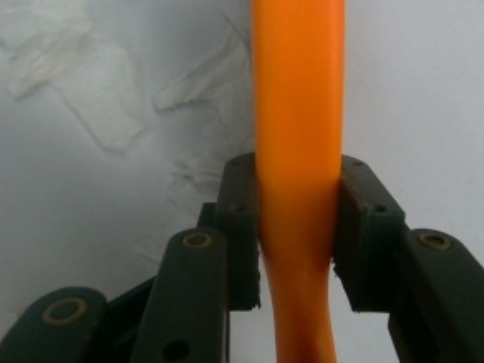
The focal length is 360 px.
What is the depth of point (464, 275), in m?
0.06
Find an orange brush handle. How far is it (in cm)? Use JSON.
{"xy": [299, 65], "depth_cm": 8.4}
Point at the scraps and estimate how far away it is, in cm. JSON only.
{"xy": [77, 72], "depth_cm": 13.4}
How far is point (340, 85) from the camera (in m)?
0.09
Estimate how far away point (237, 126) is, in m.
0.15
